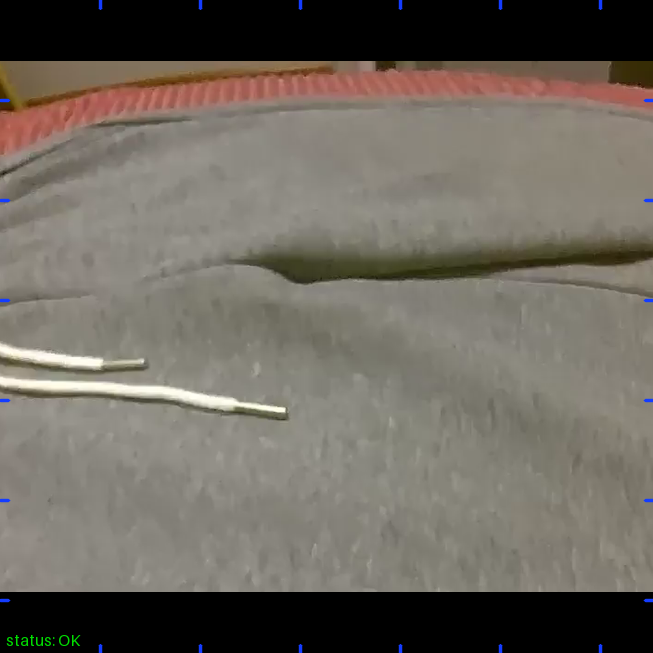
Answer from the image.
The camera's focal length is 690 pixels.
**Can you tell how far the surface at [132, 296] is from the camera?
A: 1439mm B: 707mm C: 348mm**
C: 348mm

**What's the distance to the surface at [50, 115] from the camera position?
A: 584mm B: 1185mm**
A: 584mm

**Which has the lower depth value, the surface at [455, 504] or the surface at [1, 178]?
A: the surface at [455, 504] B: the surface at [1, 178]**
A: the surface at [455, 504]

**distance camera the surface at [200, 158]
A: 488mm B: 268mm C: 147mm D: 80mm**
A: 488mm

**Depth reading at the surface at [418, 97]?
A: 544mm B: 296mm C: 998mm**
A: 544mm

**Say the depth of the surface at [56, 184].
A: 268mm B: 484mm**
B: 484mm

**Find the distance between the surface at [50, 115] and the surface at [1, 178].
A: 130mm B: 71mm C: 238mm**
A: 130mm

